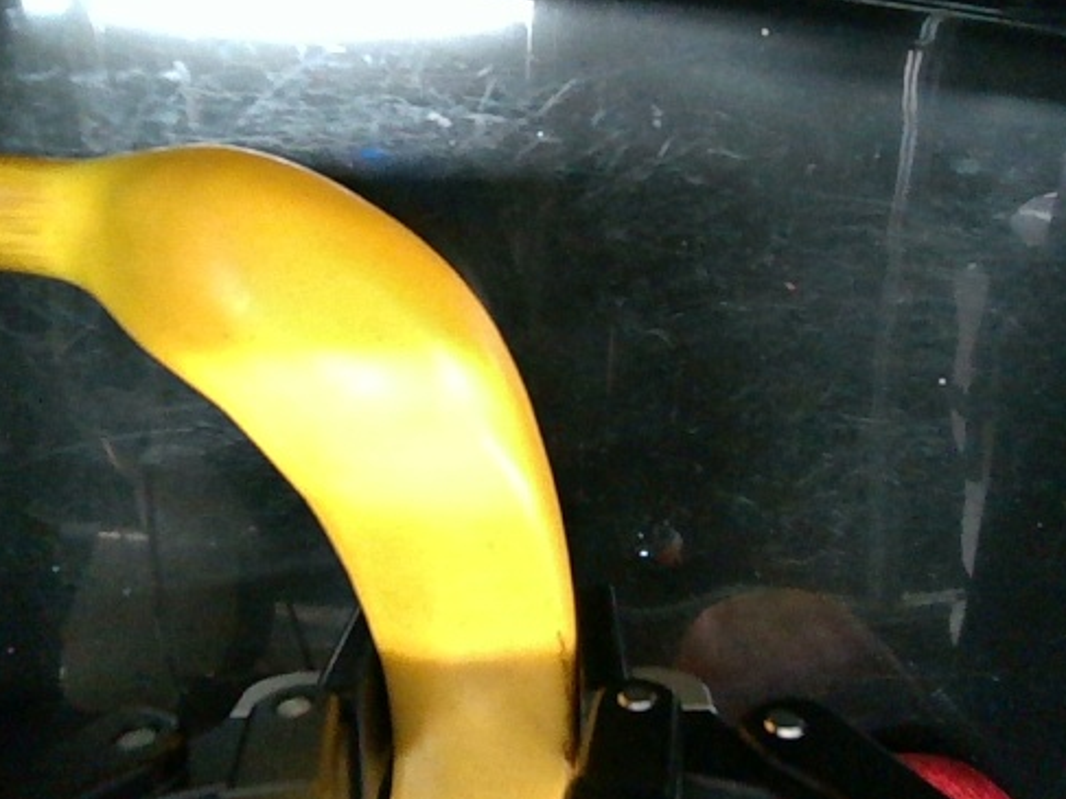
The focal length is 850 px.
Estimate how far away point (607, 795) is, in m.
0.090
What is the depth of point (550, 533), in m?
0.130
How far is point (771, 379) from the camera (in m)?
0.170
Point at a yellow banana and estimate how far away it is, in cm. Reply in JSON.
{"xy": [276, 290], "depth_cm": 11.5}
